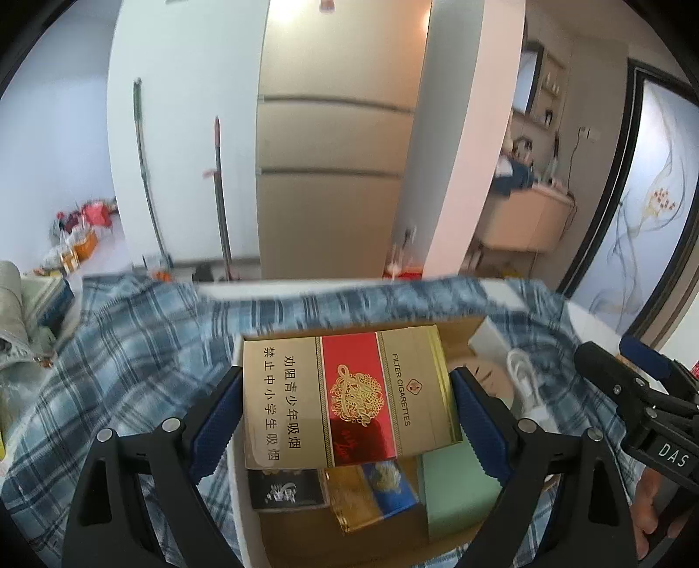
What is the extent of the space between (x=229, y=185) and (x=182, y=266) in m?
0.619

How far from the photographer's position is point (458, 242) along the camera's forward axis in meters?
1.256

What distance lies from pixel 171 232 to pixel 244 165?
1.960ft

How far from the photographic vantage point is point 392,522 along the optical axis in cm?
12.9

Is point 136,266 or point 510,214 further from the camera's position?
point 136,266

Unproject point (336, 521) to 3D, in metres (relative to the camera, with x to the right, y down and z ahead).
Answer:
(-0.008, 0.147, 0.128)

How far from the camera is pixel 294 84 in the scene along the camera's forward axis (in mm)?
615

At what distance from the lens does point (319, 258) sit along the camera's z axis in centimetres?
105.4

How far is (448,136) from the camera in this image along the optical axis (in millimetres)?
970

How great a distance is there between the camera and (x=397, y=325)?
0.771 feet

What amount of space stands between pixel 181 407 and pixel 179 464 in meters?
0.155

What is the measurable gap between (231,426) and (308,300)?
0.724ft

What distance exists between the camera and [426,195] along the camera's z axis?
4.012 feet

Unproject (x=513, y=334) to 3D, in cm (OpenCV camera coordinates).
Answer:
(20.2, 4.8, 28.5)

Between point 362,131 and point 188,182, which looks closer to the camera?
point 362,131

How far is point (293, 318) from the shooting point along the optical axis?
0.892 feet

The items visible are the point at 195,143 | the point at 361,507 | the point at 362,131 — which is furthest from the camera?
the point at 195,143

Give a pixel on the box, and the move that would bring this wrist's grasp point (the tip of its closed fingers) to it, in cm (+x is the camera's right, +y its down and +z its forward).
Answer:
(463,332), offset (12.0, 0.5, 13.2)
